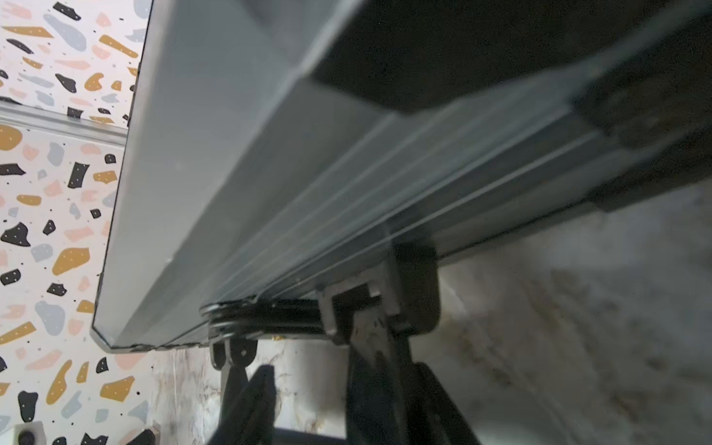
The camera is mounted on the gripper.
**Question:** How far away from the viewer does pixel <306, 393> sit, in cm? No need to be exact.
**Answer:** about 19 centimetres

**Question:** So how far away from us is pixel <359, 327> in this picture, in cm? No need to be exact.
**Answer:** about 9 centimetres

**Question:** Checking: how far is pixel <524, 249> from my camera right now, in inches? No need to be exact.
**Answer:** about 4 inches

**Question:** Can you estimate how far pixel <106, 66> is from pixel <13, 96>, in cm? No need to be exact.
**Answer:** about 23 centimetres

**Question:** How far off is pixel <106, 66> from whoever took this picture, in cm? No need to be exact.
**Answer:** about 50 centimetres

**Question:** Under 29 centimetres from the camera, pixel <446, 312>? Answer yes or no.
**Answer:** yes

